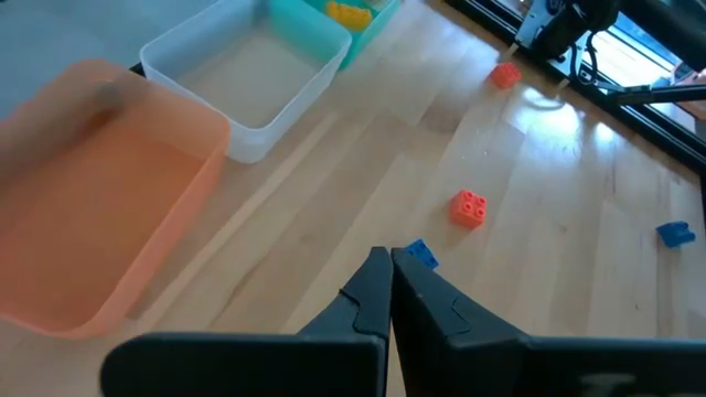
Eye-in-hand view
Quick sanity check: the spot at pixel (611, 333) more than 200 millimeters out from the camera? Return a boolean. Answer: True
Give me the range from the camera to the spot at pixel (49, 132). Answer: Around 28.1 centimeters
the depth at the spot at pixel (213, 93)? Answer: Around 37.9 centimeters
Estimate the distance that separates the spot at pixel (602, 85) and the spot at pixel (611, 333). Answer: Around 44.6 centimeters
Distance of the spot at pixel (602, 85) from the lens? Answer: Around 62.8 centimeters
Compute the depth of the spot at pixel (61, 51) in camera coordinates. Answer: Around 35.4 centimeters
